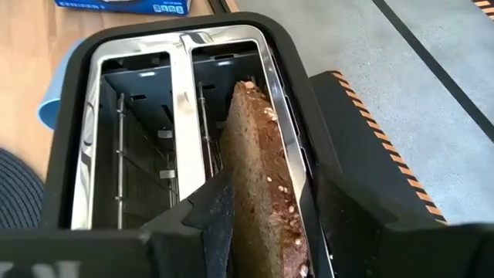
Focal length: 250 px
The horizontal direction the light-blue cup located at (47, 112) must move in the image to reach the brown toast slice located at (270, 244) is right.
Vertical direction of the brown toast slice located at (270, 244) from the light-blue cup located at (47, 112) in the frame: down
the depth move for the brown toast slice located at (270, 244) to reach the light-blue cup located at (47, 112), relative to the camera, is farther
